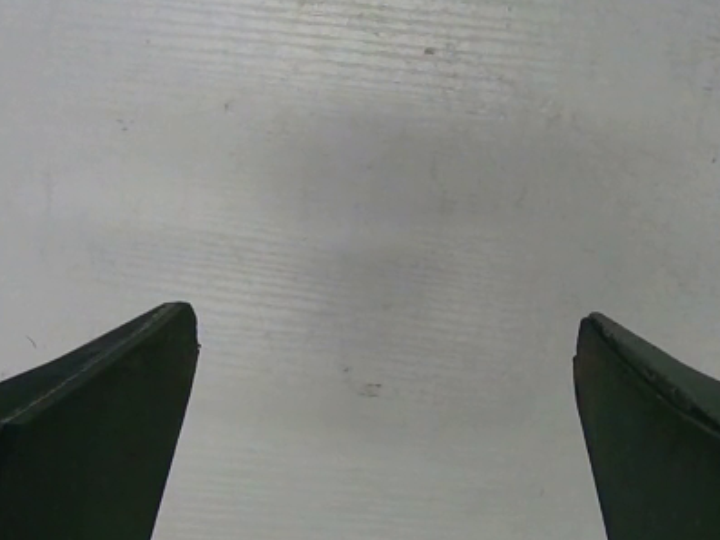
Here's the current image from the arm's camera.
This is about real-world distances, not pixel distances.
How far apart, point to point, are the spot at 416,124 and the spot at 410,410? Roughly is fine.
11 cm
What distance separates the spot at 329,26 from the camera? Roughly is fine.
25 cm
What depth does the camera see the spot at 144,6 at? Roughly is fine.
25 cm
